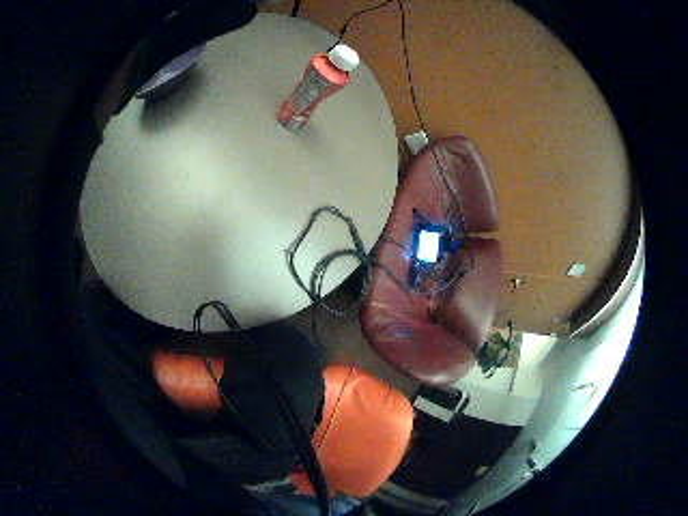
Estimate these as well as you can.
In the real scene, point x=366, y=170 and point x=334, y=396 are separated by 22 inches, point to point.
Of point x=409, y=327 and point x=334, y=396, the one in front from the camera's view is point x=334, y=396.
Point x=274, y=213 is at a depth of 10 inches.
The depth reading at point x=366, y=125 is 16 inches.
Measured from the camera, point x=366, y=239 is 17 inches away.
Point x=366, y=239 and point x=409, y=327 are 10 inches apart.
